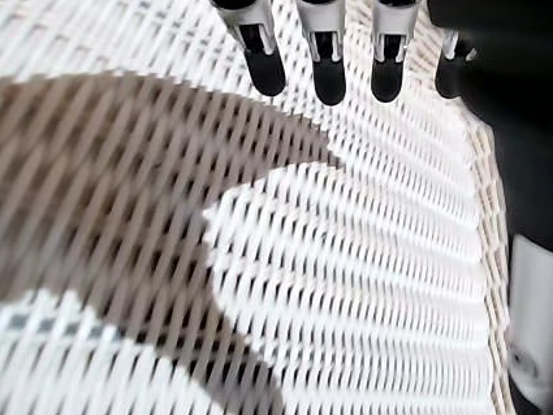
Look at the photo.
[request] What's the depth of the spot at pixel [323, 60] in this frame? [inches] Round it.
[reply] about 6 inches
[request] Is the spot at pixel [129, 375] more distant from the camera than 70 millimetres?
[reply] yes
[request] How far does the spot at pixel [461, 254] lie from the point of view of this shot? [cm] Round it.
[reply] about 23 centimetres
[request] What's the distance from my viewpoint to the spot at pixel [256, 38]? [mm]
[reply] about 122 millimetres
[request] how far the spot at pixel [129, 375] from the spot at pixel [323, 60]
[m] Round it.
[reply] about 0.11 metres
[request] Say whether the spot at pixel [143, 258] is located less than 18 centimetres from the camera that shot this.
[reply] yes
